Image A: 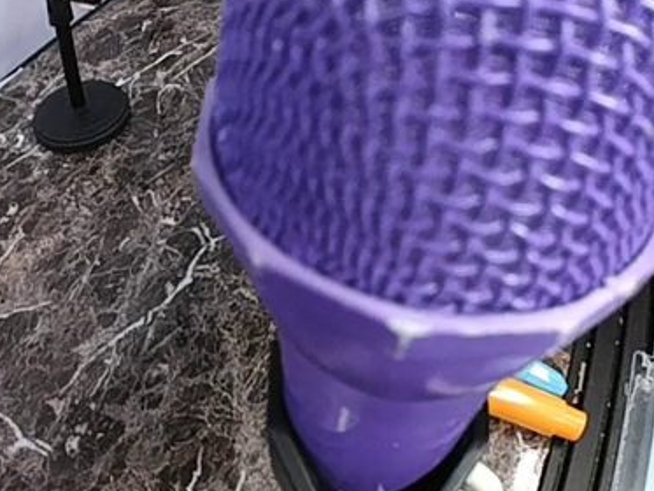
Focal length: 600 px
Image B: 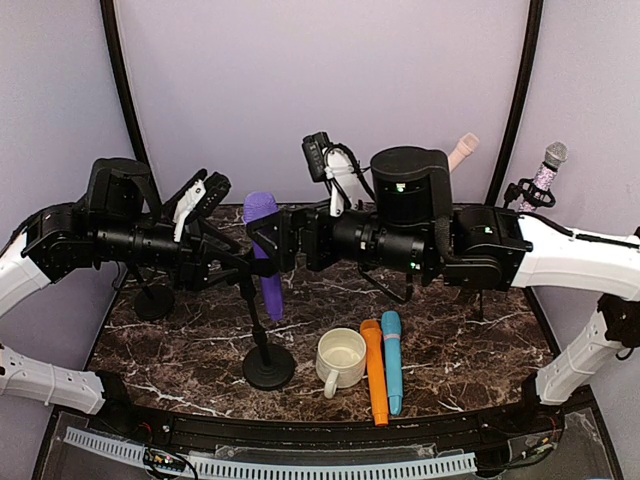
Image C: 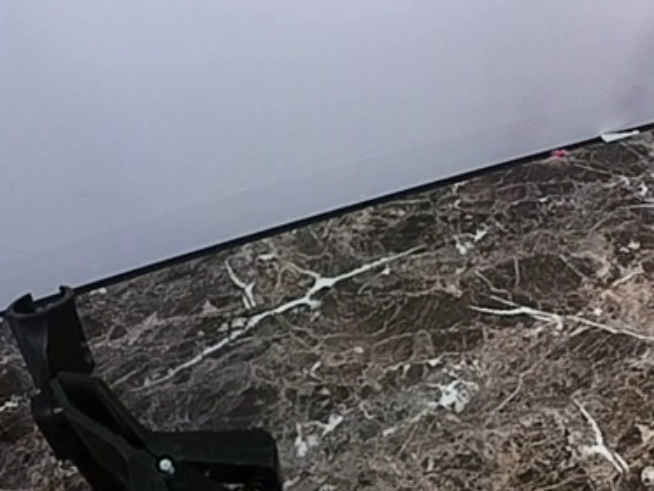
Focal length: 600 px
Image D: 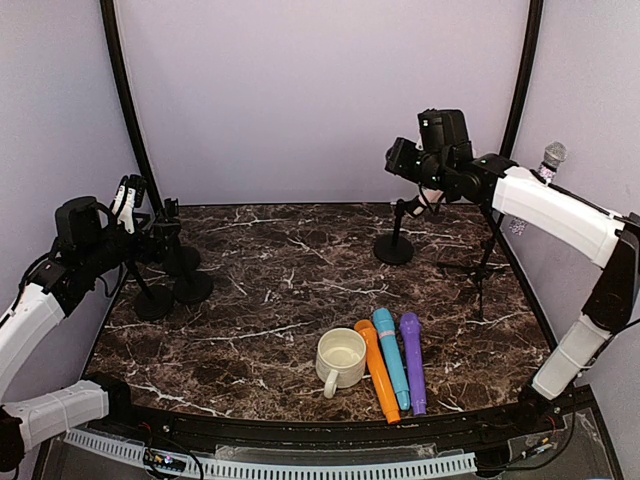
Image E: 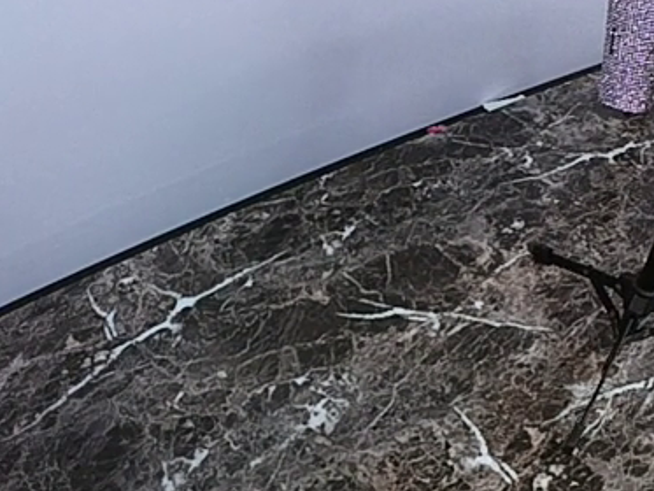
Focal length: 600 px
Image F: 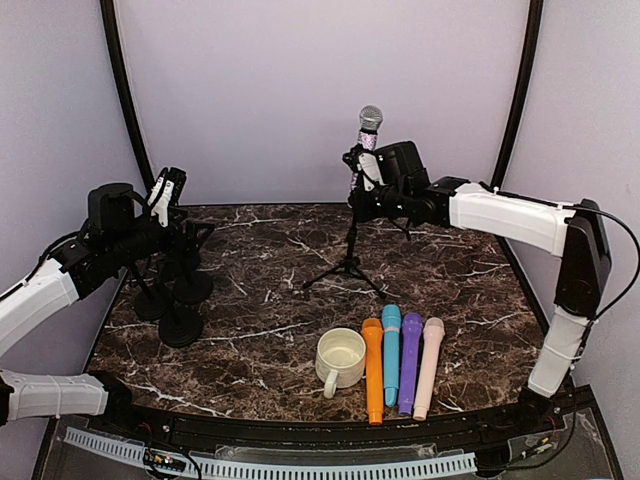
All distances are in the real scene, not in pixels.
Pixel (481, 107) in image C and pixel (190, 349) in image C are 40.0 cm apart.
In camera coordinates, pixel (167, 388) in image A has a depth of 44.0 cm.
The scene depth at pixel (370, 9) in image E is 57.1 cm.
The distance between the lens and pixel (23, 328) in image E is 49.0 cm.
